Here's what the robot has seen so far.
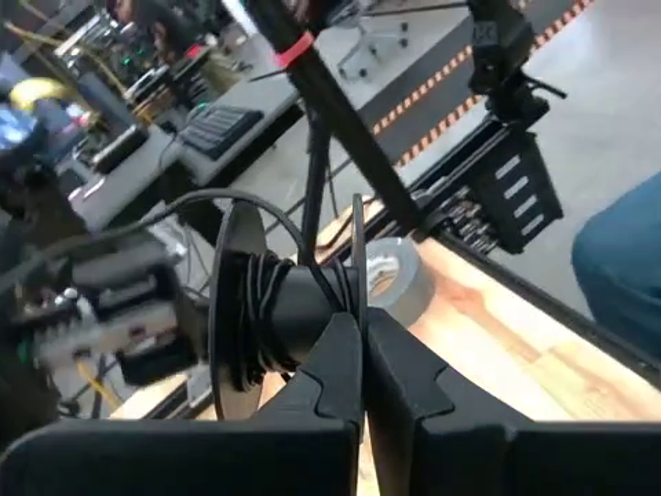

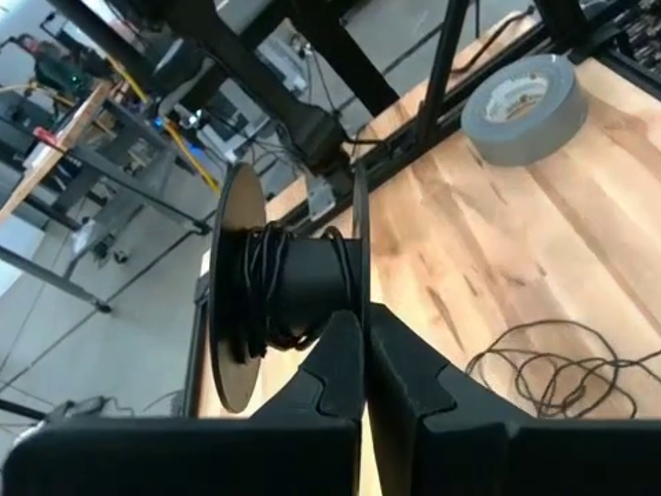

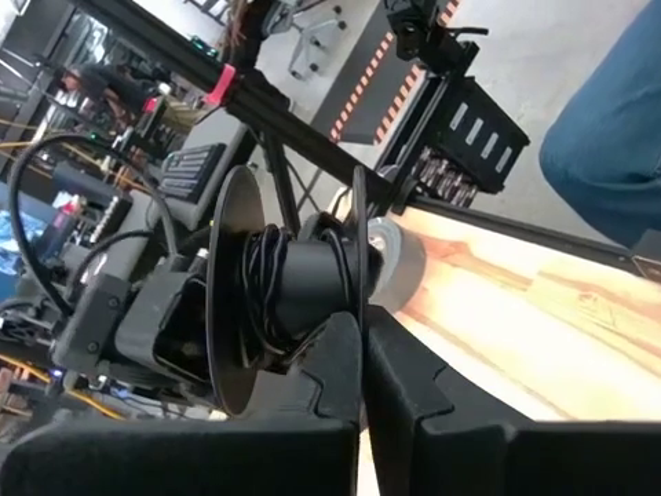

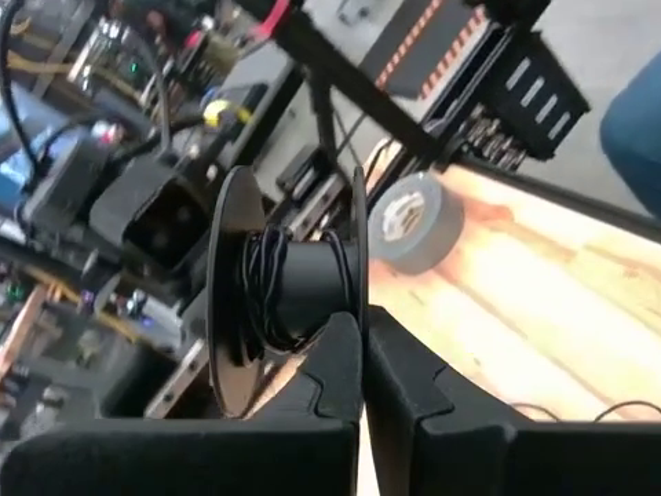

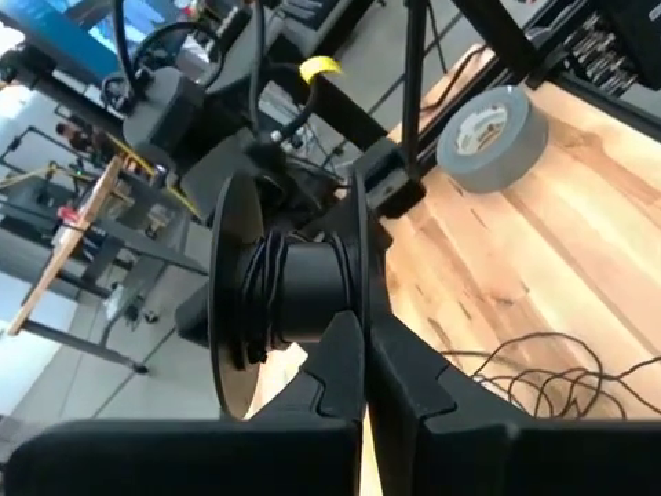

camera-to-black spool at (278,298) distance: 12.6 centimetres
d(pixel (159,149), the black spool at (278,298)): 20.4 centimetres
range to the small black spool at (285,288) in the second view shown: 12.5 centimetres
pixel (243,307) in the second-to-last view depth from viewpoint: 12.7 centimetres
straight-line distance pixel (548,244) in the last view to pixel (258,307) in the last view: 44.0 centimetres
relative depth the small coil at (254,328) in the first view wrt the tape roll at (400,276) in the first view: -44.6 centimetres
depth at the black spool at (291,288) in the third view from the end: 12.8 centimetres
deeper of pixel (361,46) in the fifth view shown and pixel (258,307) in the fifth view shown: Pixel (361,46) in the fifth view shown
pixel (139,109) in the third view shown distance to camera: 348.1 centimetres
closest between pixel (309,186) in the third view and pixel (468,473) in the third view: Pixel (468,473) in the third view
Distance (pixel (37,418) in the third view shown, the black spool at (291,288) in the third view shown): 363.3 centimetres
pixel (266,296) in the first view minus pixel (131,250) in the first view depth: -3.2 centimetres
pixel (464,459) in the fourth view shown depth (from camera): 4.9 centimetres
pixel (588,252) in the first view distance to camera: 61.3 centimetres
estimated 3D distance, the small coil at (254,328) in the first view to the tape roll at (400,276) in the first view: 45.9 centimetres
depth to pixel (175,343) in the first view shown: 18.1 centimetres
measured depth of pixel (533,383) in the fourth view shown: 42.0 centimetres
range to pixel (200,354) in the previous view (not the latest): 23.5 centimetres
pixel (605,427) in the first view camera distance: 3.5 centimetres
